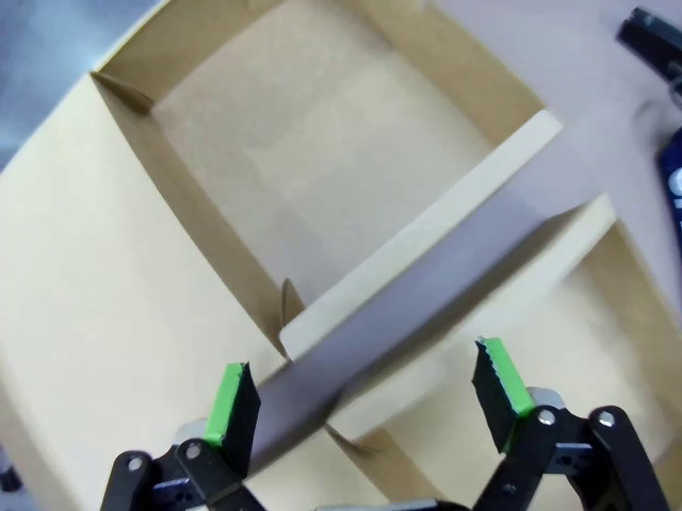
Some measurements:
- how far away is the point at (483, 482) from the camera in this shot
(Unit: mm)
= 238
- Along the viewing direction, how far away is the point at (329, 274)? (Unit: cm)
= 26.1
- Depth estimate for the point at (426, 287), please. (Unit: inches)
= 10.0
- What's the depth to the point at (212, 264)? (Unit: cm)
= 18.8
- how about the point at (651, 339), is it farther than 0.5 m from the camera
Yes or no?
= no
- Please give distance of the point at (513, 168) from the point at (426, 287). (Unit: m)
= 0.111
